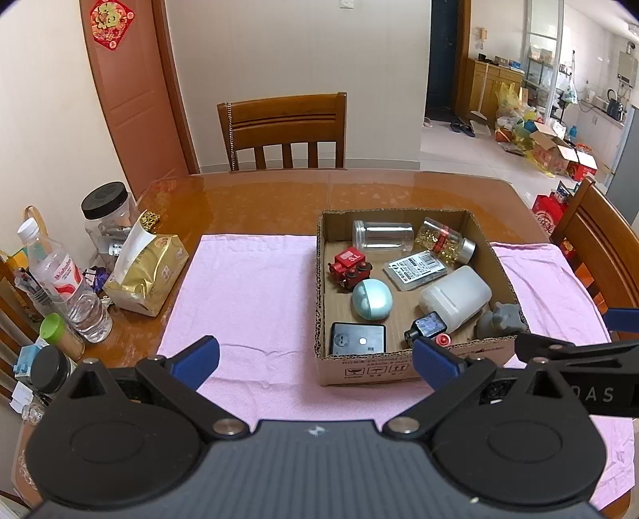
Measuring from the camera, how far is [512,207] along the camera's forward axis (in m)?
0.563

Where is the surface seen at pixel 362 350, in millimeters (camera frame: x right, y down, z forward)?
(54, 95, 333)

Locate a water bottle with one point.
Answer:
(67,288)

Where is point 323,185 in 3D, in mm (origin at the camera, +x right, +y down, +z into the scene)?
(16, -179, 623)

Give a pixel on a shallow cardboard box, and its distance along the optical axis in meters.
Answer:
(401, 365), 0.290 meters

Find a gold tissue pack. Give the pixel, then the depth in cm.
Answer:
(147, 272), 39.1 cm

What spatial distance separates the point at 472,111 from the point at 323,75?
233.0 cm

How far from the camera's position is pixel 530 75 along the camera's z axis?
8.180 ft

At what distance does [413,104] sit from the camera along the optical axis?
1.792m

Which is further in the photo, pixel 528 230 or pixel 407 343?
pixel 528 230

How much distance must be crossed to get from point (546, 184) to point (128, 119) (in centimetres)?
334.8

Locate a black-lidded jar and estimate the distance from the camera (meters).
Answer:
(107, 216), 0.393 meters

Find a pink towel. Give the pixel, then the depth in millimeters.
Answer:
(247, 288), 434 millimeters

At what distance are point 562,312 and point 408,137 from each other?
1.958 metres

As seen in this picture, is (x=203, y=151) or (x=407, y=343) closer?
(x=407, y=343)

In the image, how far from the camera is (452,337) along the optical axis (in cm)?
34.5

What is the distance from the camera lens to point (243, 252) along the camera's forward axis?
19.19 inches

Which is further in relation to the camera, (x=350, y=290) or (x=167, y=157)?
(x=167, y=157)

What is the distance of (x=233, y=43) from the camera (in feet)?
4.956

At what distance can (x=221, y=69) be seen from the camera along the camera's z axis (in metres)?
1.650

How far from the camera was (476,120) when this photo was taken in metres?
2.945

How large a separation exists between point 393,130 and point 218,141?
1333mm
